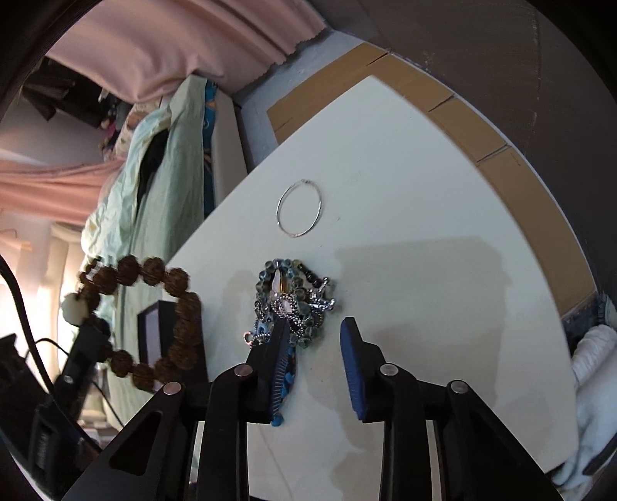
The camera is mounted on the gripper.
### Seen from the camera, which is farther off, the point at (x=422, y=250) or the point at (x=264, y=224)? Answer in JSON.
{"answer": "point at (x=264, y=224)"}

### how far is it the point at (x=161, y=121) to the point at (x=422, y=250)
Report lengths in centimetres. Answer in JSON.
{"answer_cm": 87.4}

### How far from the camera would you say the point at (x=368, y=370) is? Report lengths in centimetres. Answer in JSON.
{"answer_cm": 7.9}

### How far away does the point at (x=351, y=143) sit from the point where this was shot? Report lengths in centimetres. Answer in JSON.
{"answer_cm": 17.9}

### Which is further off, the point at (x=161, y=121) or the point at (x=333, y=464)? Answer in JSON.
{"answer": "point at (x=161, y=121)"}

